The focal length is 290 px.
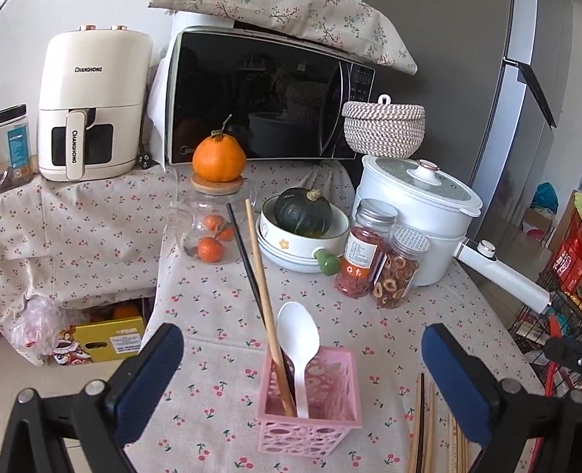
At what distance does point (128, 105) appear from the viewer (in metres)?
0.424

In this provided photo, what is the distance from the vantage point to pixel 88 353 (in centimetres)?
49.2

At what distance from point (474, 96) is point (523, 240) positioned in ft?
6.106

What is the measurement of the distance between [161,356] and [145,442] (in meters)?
0.210

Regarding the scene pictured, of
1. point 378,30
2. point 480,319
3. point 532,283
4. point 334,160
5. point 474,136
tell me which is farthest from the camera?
point 334,160

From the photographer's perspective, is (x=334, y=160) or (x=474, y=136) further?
(x=334, y=160)

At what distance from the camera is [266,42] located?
1.390 ft

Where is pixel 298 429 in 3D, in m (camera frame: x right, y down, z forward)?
(0.005, 0.145, 0.179)

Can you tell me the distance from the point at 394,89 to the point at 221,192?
63.1cm

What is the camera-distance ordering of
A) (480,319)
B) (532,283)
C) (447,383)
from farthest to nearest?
(480,319)
(532,283)
(447,383)

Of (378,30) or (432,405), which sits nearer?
(432,405)

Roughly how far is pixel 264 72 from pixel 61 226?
1.563ft

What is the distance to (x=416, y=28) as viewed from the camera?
0.594 meters

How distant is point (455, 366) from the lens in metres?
0.074

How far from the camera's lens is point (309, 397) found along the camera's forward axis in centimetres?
25.8

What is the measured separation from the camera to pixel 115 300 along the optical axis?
52.3 cm

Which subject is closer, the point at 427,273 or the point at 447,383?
the point at 447,383

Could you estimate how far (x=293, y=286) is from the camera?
0.431m

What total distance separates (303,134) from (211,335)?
1.471 ft

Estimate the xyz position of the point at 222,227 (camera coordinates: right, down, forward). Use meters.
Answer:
(-0.118, -0.016, 0.481)

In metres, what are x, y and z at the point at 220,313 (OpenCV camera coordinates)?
(-0.093, 0.101, 0.359)

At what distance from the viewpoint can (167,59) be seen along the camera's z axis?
397 millimetres

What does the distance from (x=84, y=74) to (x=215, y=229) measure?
37.3 cm
